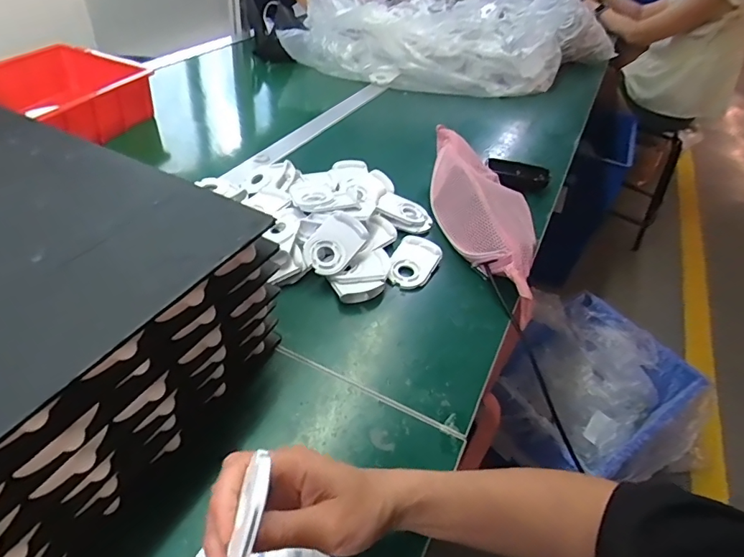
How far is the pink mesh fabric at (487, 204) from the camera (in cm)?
68.3
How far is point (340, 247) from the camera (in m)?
0.577
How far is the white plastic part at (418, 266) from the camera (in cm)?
62.0
